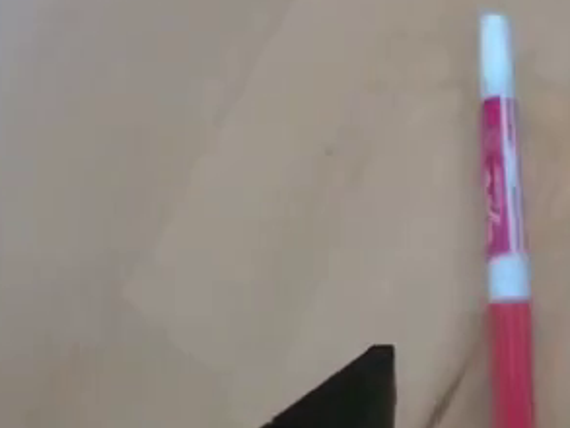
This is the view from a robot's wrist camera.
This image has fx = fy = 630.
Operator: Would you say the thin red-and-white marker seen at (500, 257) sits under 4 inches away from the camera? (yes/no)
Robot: No
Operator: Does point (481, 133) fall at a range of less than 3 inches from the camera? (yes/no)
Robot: No
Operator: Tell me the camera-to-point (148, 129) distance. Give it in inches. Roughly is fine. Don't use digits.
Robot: Eight inches
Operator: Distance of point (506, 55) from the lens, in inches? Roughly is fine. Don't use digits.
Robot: Eight inches
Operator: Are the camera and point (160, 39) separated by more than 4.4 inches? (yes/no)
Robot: Yes
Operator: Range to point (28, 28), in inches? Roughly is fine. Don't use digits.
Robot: Nine inches
